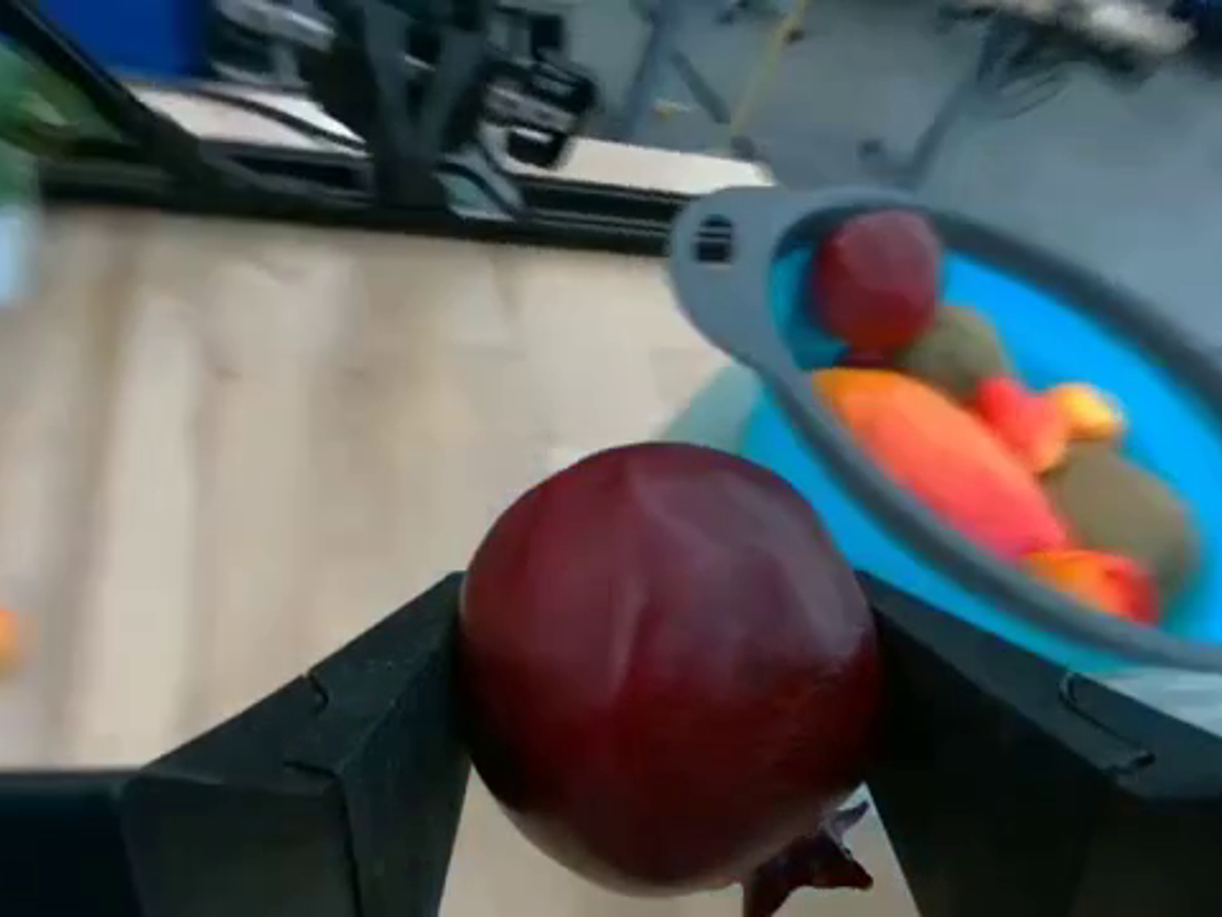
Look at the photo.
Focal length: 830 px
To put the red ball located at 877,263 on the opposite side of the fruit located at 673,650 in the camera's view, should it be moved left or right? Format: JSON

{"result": "left"}

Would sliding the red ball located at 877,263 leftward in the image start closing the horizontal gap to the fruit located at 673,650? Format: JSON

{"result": "yes"}

